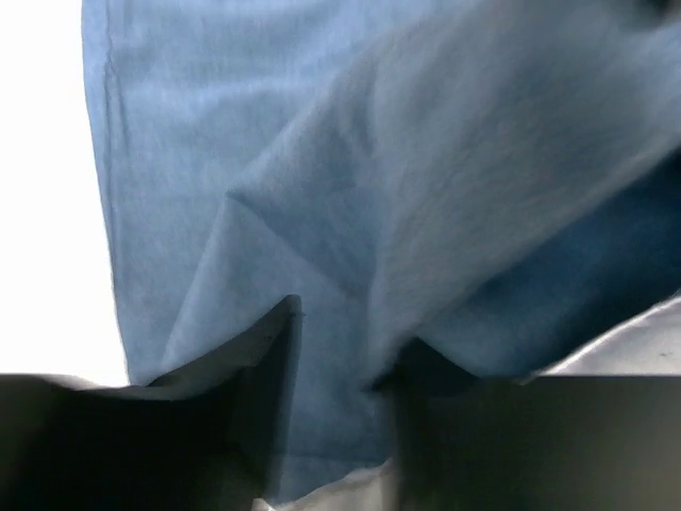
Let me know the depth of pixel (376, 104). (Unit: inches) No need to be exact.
9 inches

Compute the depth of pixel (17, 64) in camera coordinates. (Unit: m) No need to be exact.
0.24 meters

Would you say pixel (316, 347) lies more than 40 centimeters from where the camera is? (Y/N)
N

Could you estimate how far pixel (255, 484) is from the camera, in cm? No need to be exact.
8 centimeters

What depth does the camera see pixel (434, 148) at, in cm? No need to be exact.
21 centimeters

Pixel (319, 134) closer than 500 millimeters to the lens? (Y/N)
Y

